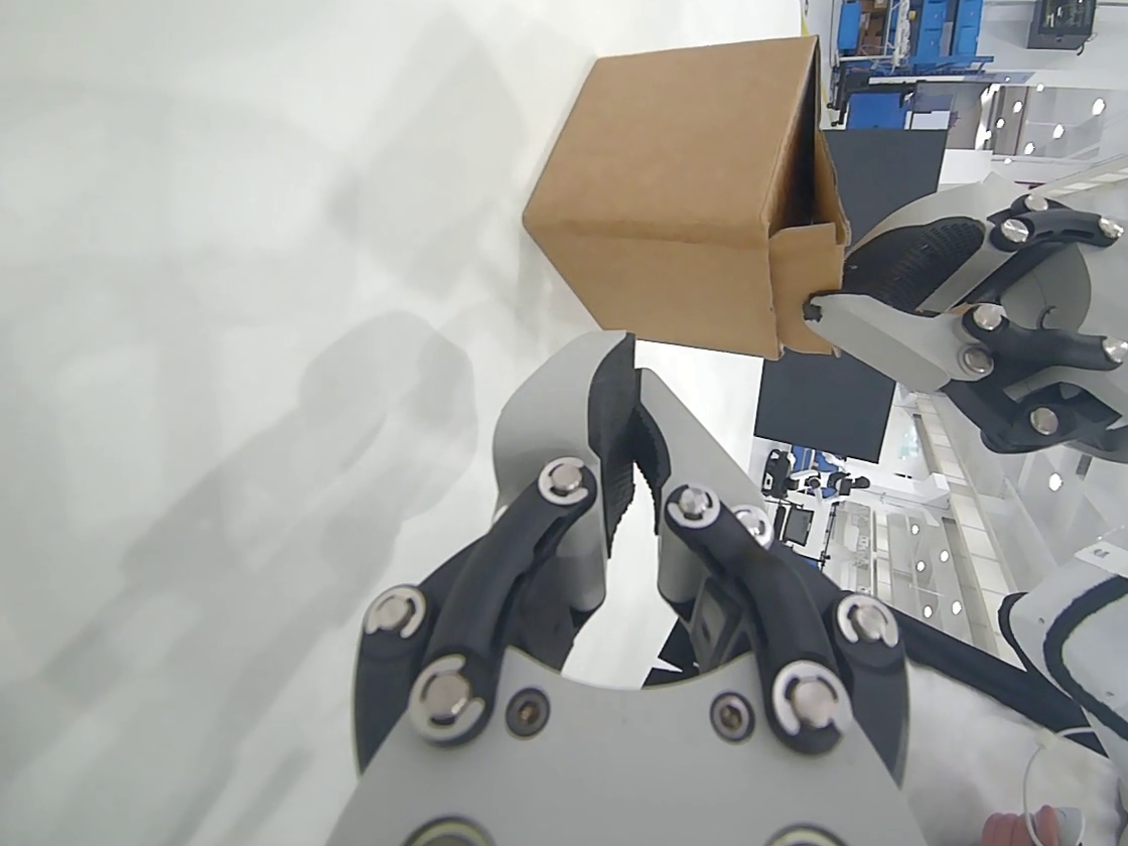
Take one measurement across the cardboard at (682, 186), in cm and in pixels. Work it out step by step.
True size ≈ 10.8 cm
Opposite edges: (669, 51), (698, 347)
Size in pixels = √((698 − 669)² + (347 − 51)²) = 297 px
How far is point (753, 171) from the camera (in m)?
0.14
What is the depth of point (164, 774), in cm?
8.7
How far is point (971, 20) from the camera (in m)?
5.59
